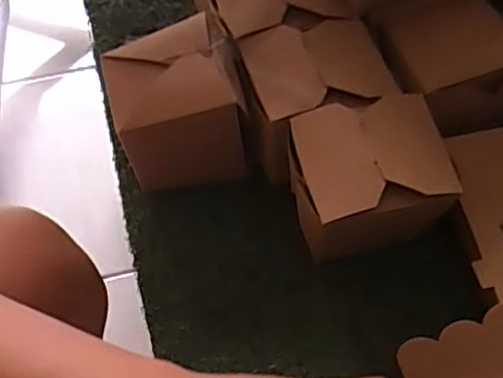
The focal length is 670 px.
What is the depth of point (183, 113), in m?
0.436
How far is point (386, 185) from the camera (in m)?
0.414
